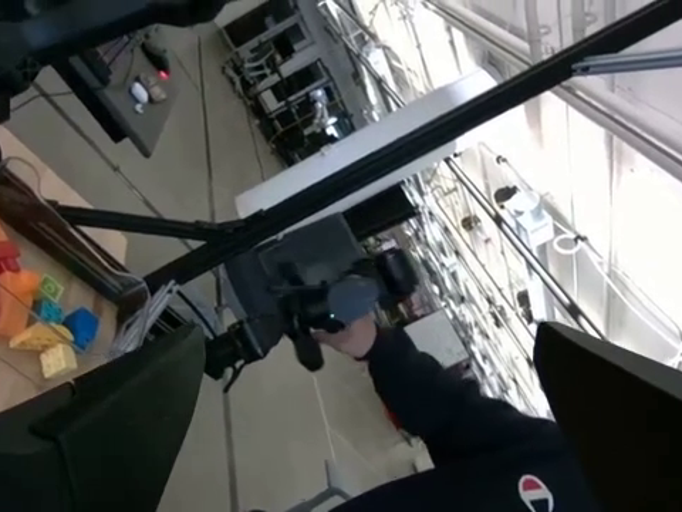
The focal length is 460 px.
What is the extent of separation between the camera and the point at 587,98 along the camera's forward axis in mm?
3159

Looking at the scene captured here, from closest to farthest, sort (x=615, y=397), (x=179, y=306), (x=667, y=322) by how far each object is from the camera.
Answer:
1. (x=615, y=397)
2. (x=179, y=306)
3. (x=667, y=322)

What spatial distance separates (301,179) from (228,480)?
2342 millimetres

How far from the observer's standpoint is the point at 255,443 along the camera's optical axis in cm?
274.4

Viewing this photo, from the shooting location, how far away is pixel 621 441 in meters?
0.080

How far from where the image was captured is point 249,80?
5.244 meters

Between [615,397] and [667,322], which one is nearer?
[615,397]

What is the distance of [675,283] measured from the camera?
137.27 inches

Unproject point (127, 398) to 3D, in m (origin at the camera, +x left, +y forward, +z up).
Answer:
(0.034, 0.073, -0.023)

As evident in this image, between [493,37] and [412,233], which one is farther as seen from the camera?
[412,233]

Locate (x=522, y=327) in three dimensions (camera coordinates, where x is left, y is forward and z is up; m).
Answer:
(-1.894, 4.839, -0.751)

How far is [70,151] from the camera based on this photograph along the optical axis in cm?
234.4

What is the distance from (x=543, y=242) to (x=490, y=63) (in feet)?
5.967

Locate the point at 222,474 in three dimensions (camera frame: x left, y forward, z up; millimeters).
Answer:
(596, 2279, -1094)

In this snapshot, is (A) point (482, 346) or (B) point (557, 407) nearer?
(B) point (557, 407)

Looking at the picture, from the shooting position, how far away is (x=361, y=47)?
16.910 ft

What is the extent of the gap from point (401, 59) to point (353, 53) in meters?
0.536

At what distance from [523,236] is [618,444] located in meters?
4.999

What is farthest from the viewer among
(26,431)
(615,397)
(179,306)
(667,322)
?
(667,322)

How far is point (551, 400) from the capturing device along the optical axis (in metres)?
0.101

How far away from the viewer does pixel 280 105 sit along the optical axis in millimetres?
5190

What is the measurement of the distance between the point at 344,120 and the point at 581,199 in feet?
8.338

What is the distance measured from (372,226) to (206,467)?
10.240 ft
